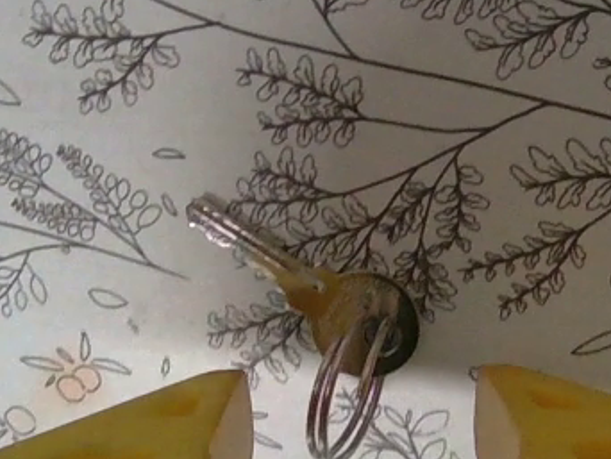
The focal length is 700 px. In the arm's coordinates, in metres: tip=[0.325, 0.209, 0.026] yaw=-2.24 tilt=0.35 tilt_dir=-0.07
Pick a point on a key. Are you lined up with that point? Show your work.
Key: pixel (340, 302)
Going straight down, the gripper lands at: (378, 363)
Offset right in the image ≈ -0.006 m
Offset up in the image ≈ 0.009 m
Image right, in the arm's axes = (cos(yaw), sin(yaw)) = (cos(-2.24), sin(-2.24)) = (-0.620, -0.784)
Image up, in the arm's axes = (-sin(yaw), cos(yaw)) = (0.784, -0.620)
Move = offset right × image right + offset up × image up = -0.006 × (-0.620, -0.784) + 0.009 × (0.784, -0.620) = (0.011, -0.001) m
Target = tip + move = (0.325, 0.209) + (0.011, -0.001) = (0.336, 0.208) m
Distance to move = √(0.011² + (-0.001)²) = 0.011 m
Lined up (within 0.02 m)? 0.011 < 0.02, so yes
